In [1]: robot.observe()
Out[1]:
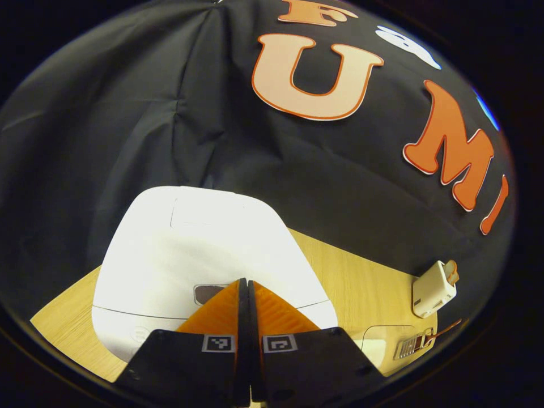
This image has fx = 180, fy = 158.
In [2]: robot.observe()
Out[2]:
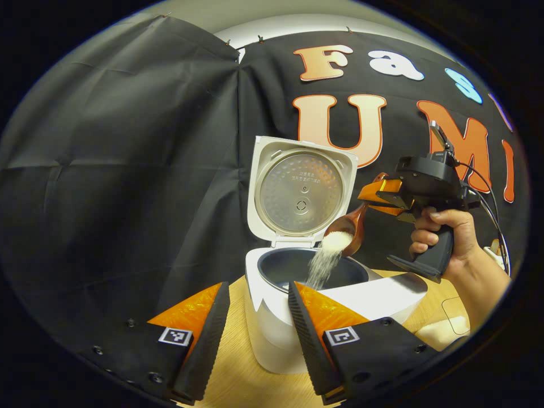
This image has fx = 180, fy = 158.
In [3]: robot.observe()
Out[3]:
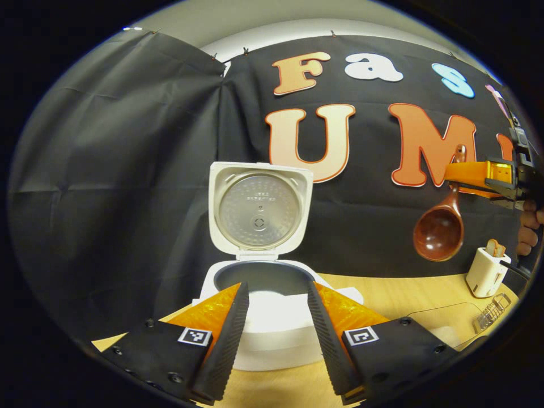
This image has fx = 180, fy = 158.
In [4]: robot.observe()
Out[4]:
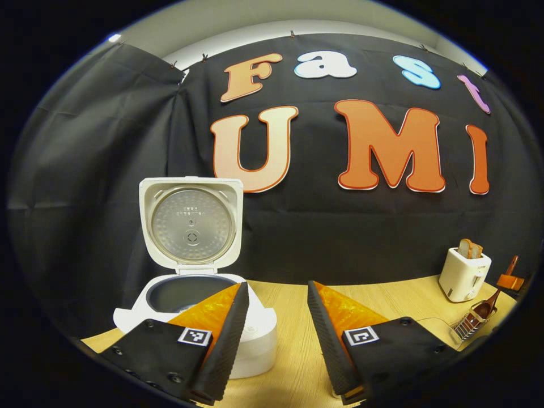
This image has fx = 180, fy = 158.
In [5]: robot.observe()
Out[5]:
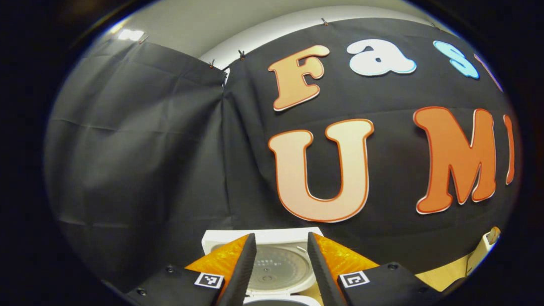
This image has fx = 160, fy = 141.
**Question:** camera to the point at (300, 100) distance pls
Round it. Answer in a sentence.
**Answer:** The range from the camera to the point at (300, 100) is 52cm.

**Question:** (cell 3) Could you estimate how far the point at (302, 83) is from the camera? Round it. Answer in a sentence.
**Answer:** The point at (302, 83) lies at roughly 58cm from the camera.

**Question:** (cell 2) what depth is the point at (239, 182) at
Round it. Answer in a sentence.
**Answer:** The photo places the point at (239, 182) at a depth of 72cm.

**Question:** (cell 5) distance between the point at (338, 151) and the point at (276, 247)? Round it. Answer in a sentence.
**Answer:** The segment joining the point at (338, 151) and the point at (276, 247) has a length of 31cm.

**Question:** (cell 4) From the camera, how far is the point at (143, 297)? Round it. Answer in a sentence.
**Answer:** The distance from the camera to the point at (143, 297) is 23cm.

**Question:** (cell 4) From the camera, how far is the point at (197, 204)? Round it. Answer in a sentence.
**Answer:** From the lens, the point at (197, 204) is about 38cm away.

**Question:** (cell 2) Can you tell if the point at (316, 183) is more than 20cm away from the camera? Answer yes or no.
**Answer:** Yes

